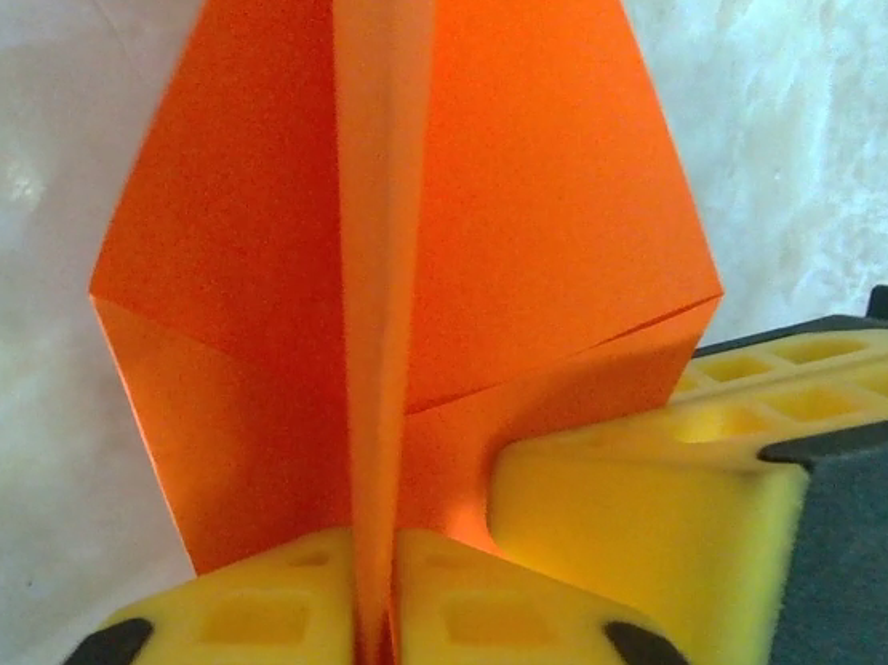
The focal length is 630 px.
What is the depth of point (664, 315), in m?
0.093
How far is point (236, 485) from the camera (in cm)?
9.1
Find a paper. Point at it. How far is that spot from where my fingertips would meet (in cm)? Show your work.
Where the fingertips would meet: at (378, 557), depth ≈ 9.4 cm
Paper: at (304, 338), depth ≈ 8.7 cm
Forward = object depth - fingertip depth = 8.7 - 9.4 = -0.7 cm
Right of the fingertips ≈ -1.0 cm
Down from the fingertips ≈ -3.3 cm
Straight-line distance = √(forward² + right² + down²) = √((-0.7)² + (-1.0)² + (-3.3)²) = 3.5 cm
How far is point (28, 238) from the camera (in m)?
0.080
